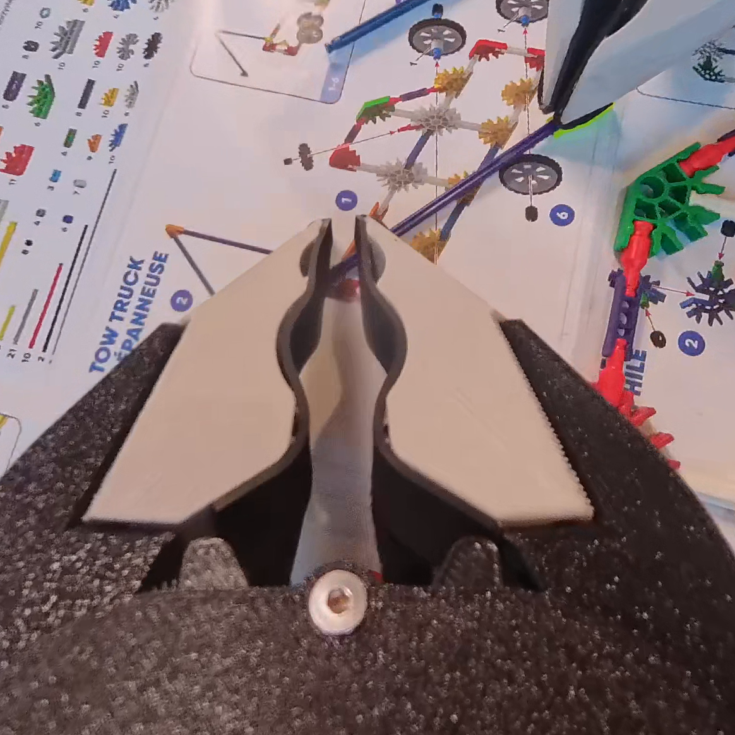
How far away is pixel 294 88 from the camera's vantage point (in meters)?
0.152

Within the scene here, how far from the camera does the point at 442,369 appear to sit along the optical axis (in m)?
0.088

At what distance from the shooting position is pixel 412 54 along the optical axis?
150mm

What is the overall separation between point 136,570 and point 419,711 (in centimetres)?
3.4

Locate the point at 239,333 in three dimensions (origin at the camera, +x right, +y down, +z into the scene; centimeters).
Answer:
(-2.4, -0.8, 9.3)

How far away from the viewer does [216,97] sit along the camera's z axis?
0.153 m

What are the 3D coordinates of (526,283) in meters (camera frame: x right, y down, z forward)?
(0.046, -0.026, 0.147)

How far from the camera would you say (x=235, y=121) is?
6.01 inches

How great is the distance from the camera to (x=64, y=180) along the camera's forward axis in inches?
6.11

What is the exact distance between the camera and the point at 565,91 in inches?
5.11

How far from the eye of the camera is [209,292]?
15.2 cm

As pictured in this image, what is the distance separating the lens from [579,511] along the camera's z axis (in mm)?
70

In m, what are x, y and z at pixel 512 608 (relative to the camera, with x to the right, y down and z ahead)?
(0.014, 0.023, 0.057)
